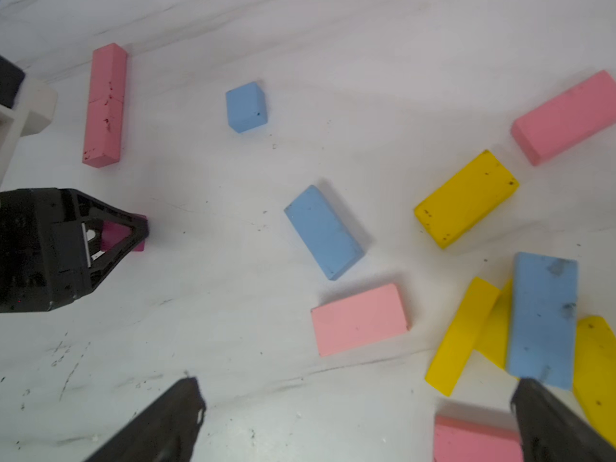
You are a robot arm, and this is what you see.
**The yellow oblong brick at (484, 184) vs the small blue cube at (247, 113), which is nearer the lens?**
the yellow oblong brick

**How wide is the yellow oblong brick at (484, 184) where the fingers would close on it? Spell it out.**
three centimetres

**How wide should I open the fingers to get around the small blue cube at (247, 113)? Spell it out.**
three centimetres

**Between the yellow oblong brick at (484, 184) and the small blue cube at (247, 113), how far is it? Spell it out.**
nineteen centimetres

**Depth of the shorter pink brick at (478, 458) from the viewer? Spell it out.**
seventeen centimetres

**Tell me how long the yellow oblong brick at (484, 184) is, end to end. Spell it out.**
six centimetres

